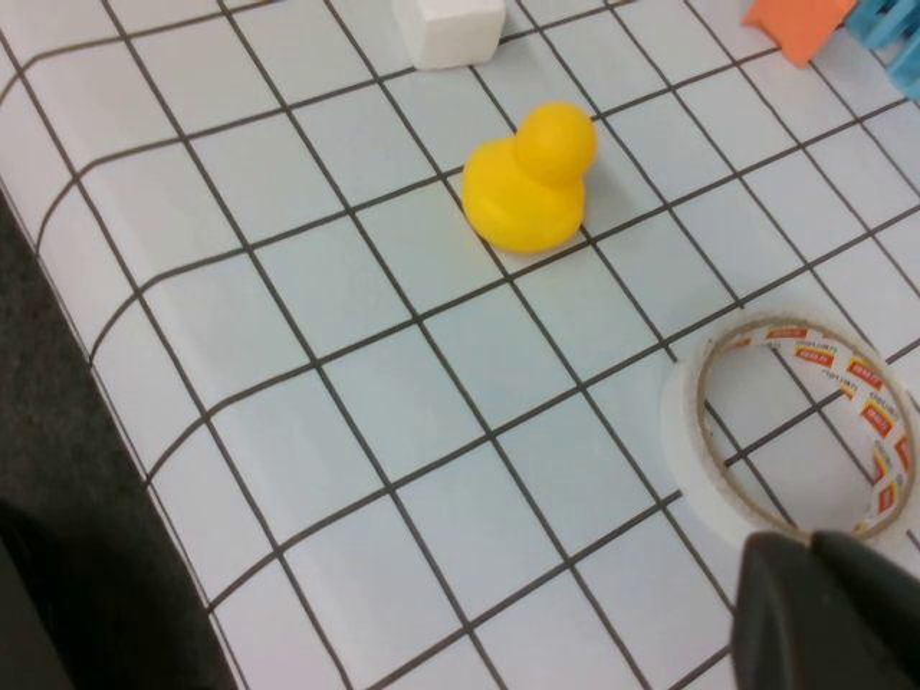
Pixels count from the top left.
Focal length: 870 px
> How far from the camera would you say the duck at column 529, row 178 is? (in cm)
30.9 cm
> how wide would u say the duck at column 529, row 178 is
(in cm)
4.4 cm
